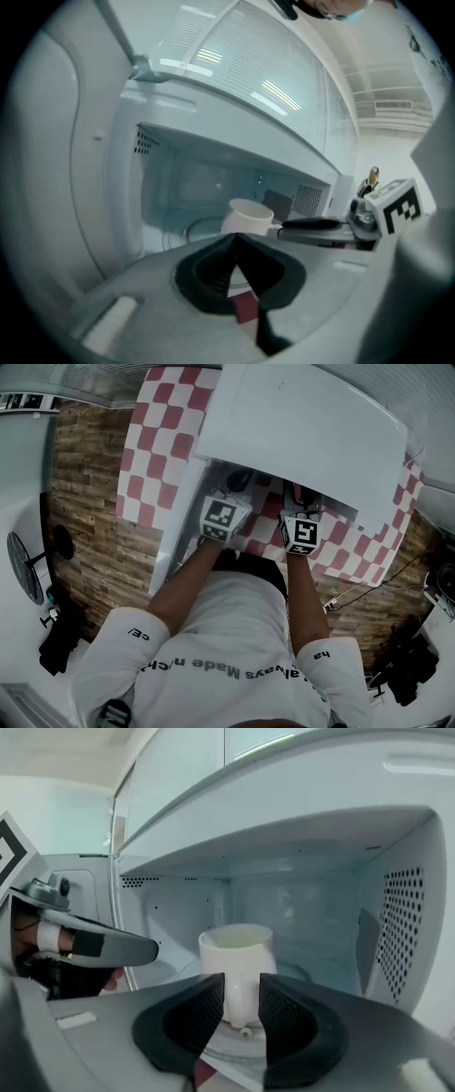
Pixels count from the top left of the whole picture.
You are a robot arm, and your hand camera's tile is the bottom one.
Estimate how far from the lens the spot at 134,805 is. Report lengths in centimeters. 101.4 cm
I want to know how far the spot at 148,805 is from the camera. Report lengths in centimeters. 83.2 cm
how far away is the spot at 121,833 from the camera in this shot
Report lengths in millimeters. 1787 mm
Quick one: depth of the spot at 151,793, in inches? 32.0 in
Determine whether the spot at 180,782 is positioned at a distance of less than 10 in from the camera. No
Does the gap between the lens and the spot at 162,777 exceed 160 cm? No
